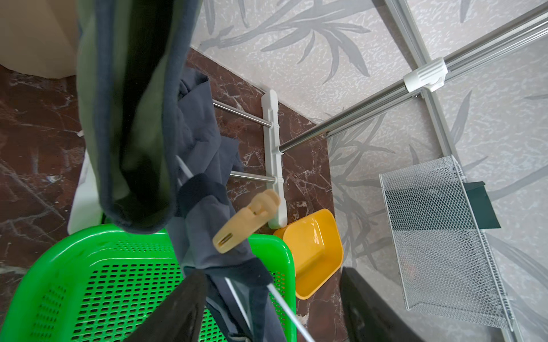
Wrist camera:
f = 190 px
the basket at (98, 283) height off gripper centerline, wrist view (mm; positive means down): 173
fingertip approach distance the basket at (98, 283) (mm): 115
fingertip-to-basket at (98, 283) lateral offset (mm; use signs: + is left): 252
